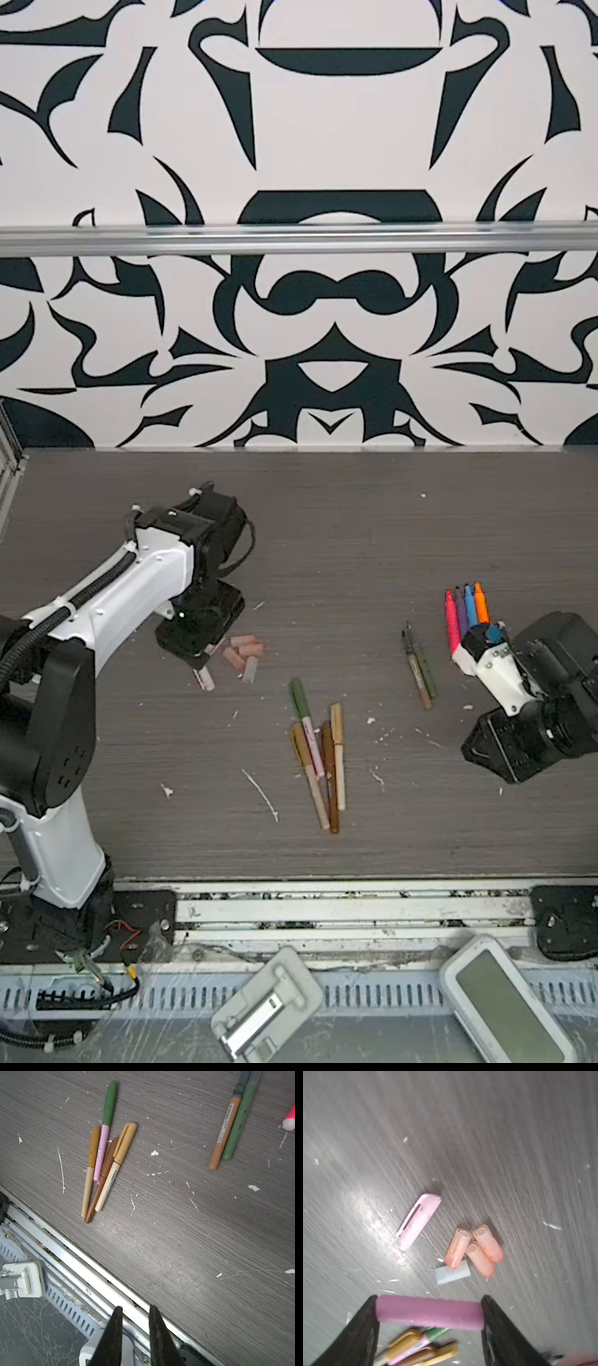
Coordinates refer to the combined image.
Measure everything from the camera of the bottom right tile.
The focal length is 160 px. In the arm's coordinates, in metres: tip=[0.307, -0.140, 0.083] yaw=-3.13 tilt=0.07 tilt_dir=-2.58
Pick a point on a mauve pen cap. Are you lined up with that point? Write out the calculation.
Mauve pen cap: pixel (429, 1314)
Where the gripper would land: (427, 1307)
Gap right in the image ≈ 0.000 m
Gap up in the image ≈ 0.005 m (as if seen from straight overhead; perspective puts the point's pixel below the landing spot)
Image right, in the arm's axes = (cos(yaw), sin(yaw)) = (cos(-3.13), sin(-3.13)) = (-1.000, -0.012)
Image up, in the arm's axes = (-sin(yaw), cos(yaw)) = (0.012, -1.000)
Move = gap right × image right + gap up × image up = 0.000 × (-1.000, -0.012) + 0.005 × (0.012, -1.000) = (0.000, -0.005) m
Target = tip + move = (0.307, -0.140) + (0.000, -0.005) = (0.307, -0.145) m
Length of the move = √(0.000² + (-0.005)²) = 0.005 m
Lined up (within 0.02 m)? 0.005 < 0.02, so yes
